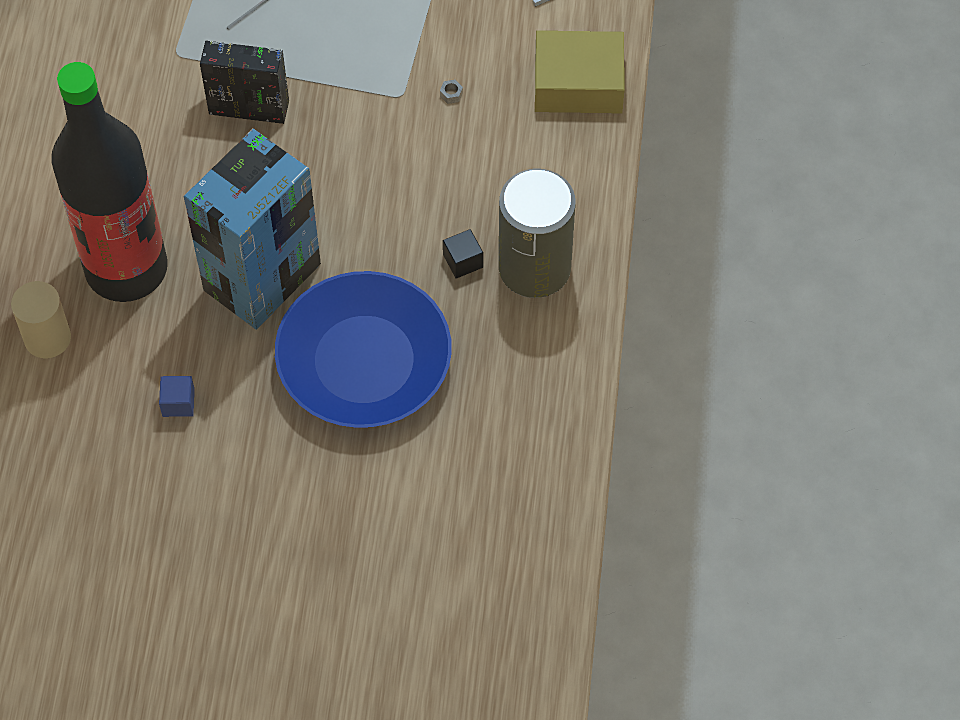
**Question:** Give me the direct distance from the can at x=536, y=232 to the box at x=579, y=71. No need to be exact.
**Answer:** 24 cm

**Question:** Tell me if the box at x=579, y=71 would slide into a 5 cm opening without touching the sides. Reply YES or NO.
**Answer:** NO

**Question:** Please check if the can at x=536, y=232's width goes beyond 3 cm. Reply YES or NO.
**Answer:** YES

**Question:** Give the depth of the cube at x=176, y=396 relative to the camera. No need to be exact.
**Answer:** 208 cm

